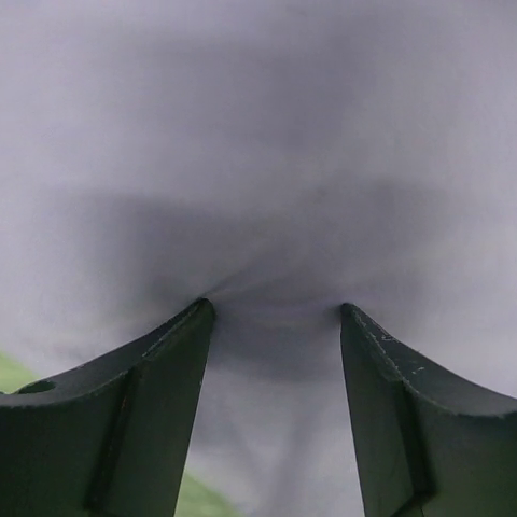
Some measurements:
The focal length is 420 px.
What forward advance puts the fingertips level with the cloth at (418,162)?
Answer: Roughly 1.5 inches ahead of the tips.
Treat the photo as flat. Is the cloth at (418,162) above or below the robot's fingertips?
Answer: In the photo, the cloth at (418,162) is above the robot's fingertips.
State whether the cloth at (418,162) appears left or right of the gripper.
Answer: Going by the photo, right.
